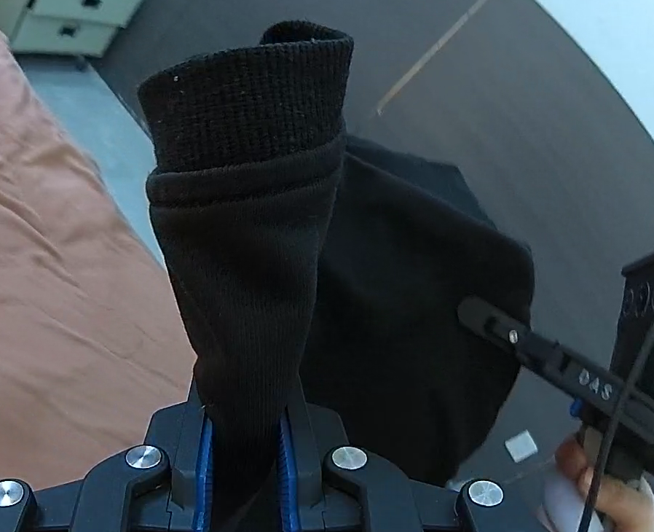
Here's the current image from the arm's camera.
Distance from camera: which is greater, point [578, 329] or point [213, 114]? Answer in a sentence. Answer: Of the two, point [578, 329] and point [213, 114], the farther is point [578, 329].
Depth reading at point [271, 227]? Answer in a sentence. Answer: Point [271, 227] is at a depth of 3.0 inches.
For point [481, 12] and point [336, 111], whose distance to the camera is larger? Answer in a sentence. Answer: In this photo, of point [481, 12] and point [336, 111], the more distant one is point [481, 12].
If I'm looking through this camera, how far away is point [266, 281]? Answer in a sentence. Answer: Along the camera's viewing axis, point [266, 281] is 3.2 inches out.
What's the distance to point [366, 21] from the camera position? Answer in a sentence. Answer: Point [366, 21] has a depth from the camera of 41.2 inches.
